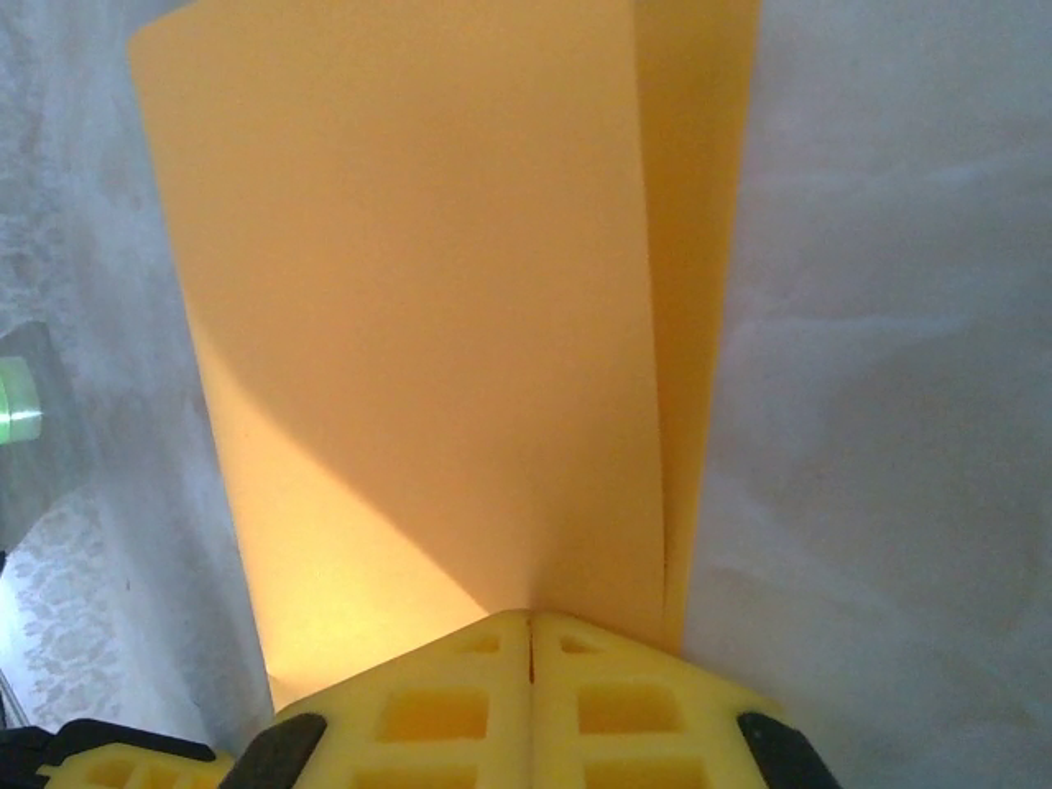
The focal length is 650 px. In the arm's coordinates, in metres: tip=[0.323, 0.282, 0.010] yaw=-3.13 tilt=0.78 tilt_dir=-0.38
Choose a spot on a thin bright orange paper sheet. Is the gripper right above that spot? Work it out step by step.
Thin bright orange paper sheet: at (447, 212)
Going straight down, the gripper lands at: (539, 640)
Error right in the image ≈ -0.015 m
Error up in the image ≈ 0.062 m
Image right, in the arm's axes = (cos(yaw), sin(yaw)) = (cos(-3.13), sin(-3.13)) = (-1.000, -0.012)
Image up, in the arm's axes = (-sin(yaw), cos(yaw)) = (0.012, -1.000)
Move = error right * image right + error up * image up = -0.015 * (-1.000, -0.012) + 0.062 * (0.012, -1.000) = (0.016, -0.062) m
Target = tip + move = (0.323, 0.282) + (0.016, -0.062) = (0.339, 0.220) m
Distance to move = sqrt(0.016^2 + (-0.062)^2) = 0.064 m
Lined up (within 0.02 m)? 0.064 >= 0.02, so no
